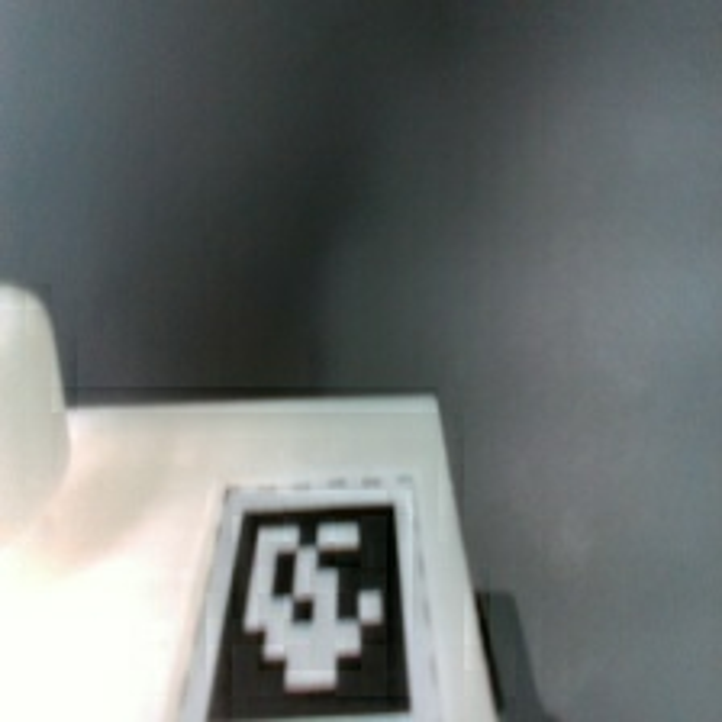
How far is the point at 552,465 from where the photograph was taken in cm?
14.0

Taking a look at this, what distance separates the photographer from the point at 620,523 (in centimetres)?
14.4

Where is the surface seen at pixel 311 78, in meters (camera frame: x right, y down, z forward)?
(-0.013, -0.035, 0.116)

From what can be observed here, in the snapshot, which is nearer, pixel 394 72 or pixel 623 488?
pixel 394 72

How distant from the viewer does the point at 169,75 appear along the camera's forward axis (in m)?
0.115

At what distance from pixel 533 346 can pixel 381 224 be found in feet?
0.143

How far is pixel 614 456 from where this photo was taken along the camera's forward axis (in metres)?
0.139

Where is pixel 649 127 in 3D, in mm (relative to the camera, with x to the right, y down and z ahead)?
(66, -30, 119)

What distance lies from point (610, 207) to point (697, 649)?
87 millimetres

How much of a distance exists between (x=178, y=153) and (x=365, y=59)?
45 mm

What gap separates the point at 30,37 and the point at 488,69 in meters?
0.102

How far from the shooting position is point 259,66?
0.378ft

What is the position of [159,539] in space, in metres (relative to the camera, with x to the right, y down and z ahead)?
(-0.035, 0.018, 0.087)

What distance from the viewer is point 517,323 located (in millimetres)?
130

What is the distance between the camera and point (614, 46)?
0.115 metres

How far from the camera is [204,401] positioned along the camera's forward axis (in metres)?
0.134

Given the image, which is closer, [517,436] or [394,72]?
[394,72]

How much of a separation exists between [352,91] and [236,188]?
0.030m

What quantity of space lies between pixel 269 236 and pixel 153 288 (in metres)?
0.030

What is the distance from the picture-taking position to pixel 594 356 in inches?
5.22

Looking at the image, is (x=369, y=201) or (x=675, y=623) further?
(x=675, y=623)
